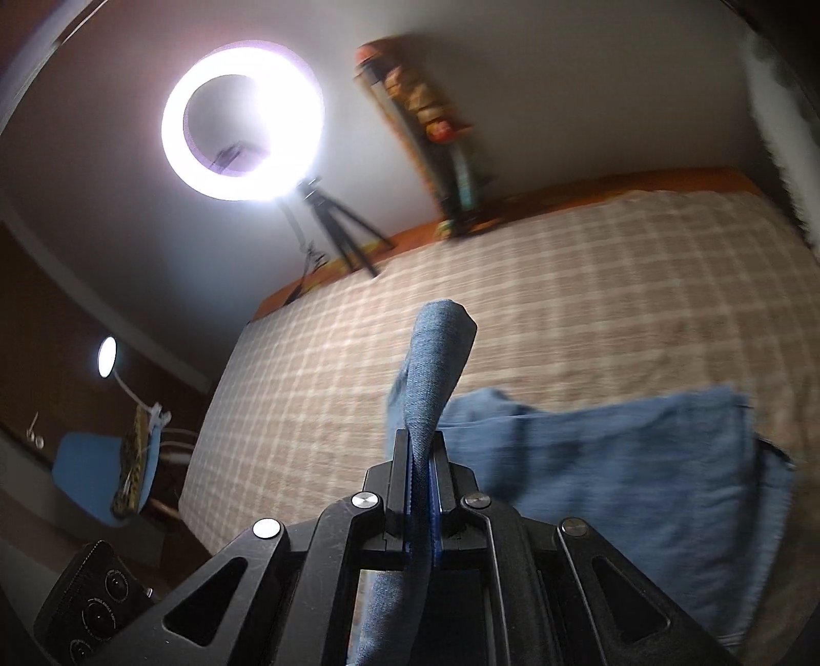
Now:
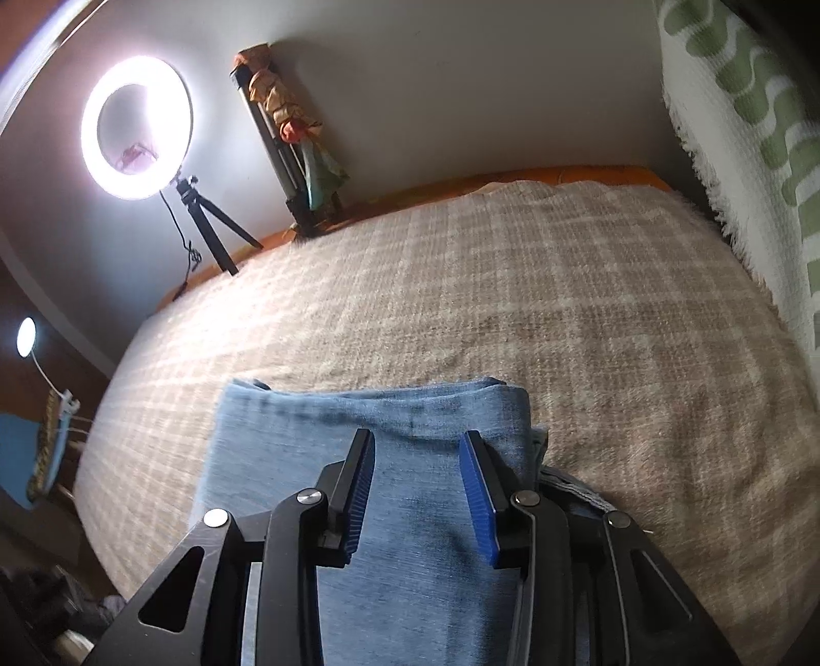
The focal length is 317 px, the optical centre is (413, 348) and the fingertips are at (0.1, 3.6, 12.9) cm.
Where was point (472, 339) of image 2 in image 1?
[673, 340]
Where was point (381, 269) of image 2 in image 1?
[569, 273]
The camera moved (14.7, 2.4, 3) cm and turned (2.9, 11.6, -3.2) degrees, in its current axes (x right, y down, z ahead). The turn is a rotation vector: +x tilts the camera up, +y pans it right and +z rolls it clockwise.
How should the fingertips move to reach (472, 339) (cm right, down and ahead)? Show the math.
In image 1: (673, 340)
Lens distortion: too large to triangulate
Depth ≈ 23.4 cm
Right of the camera = (x - centre x) * depth / focal length = (472 - 413) * 23.4 / 317 = 4.4 cm
Down from the camera = (y - centre y) * depth / focal length = (339 - 348) * 23.4 / 317 = -0.7 cm
From the fingertips = (right, down, depth) - fingertips = (4.4, -0.7, 23.4) - (0.1, 3.6, 12.9) = (4.3, -4.3, 10.5) cm
Would closing now pinch that exact spot? no
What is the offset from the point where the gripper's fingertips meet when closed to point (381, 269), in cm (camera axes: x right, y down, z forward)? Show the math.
In image 1: (569, 273)
Lens distortion: too large to triangulate
Depth ≈ 32.9 cm
Right of the camera ≈ -3.4 cm
Down from the camera ≈ -8.4 cm
From the fingertips = (right, down, depth) - fingertips = (-3.4, -8.4, 32.9) - (0.1, 3.6, 12.9) = (-3.5, -12.0, 20.0) cm
Would closing now pinch that exact spot? no
